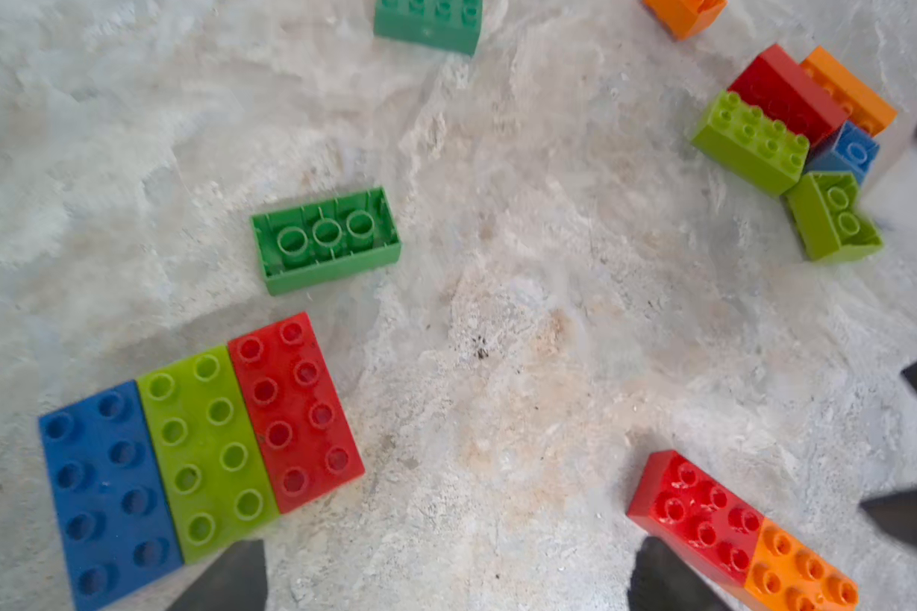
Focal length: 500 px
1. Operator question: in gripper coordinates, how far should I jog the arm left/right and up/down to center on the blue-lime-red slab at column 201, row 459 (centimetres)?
left 8.5 centimetres; down 4.4 centimetres
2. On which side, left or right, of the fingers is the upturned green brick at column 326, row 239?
left
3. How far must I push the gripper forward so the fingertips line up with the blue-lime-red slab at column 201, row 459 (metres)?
0.064 metres
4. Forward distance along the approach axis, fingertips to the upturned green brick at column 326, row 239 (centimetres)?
15.8 centimetres
